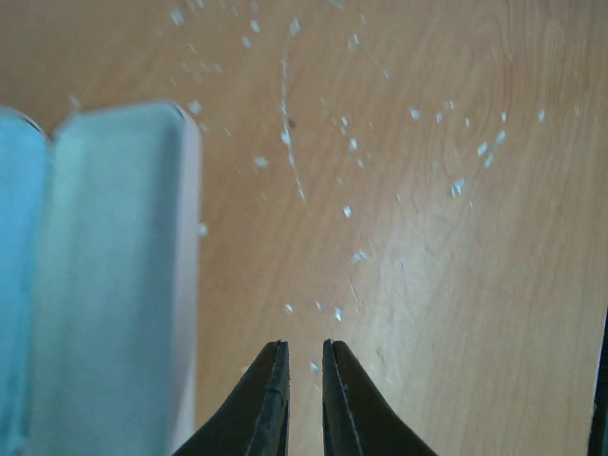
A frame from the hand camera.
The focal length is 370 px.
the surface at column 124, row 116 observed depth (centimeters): 16
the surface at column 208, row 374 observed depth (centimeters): 18
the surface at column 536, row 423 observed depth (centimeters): 21
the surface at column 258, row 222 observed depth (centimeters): 20
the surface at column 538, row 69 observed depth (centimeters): 26
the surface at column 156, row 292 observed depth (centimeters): 15
